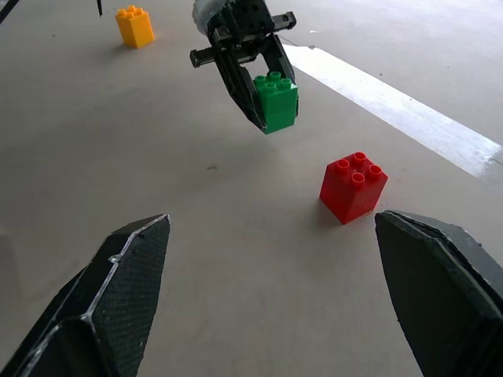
[INFO] the green cube at (278,94) length: 48 mm
[INFO] 3D dist the yellow cube at (134,21) to the green cube at (278,94): 273 mm
[INFO] the yellow cube at (134,21) vs the green cube at (278,94) nearer: the green cube
